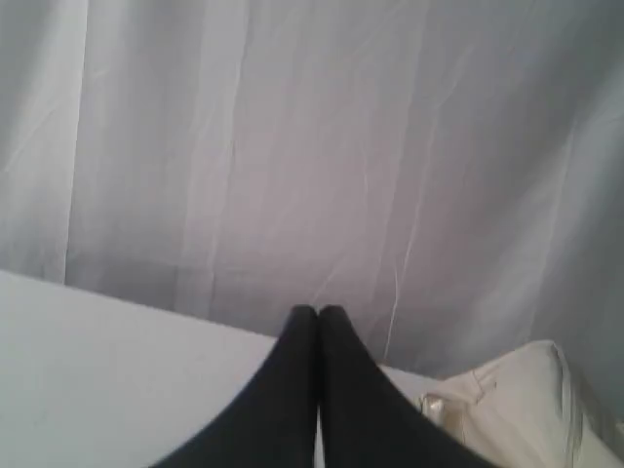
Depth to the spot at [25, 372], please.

52.6 cm

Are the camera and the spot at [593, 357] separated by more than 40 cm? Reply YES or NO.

YES

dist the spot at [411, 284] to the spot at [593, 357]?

27.0 cm

